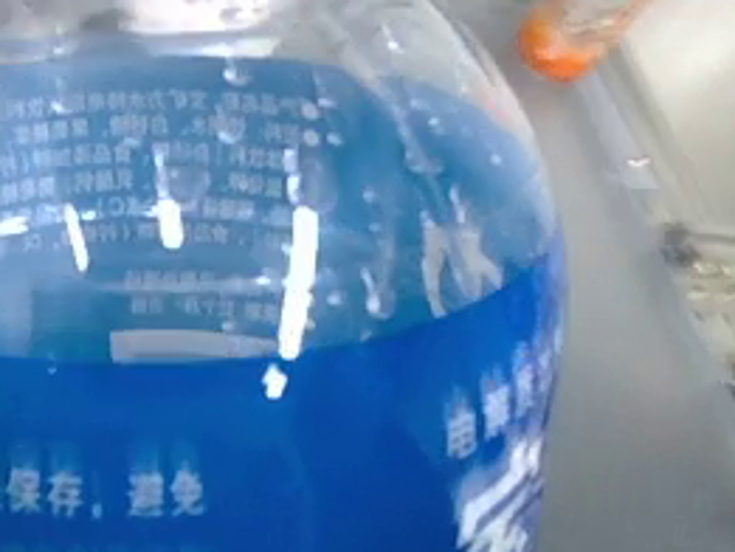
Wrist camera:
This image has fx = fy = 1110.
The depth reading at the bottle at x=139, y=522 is 5 cm.
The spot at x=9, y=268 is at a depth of 5 cm.
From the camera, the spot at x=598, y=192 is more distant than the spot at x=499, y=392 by 81 cm.
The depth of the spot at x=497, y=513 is 6 cm.
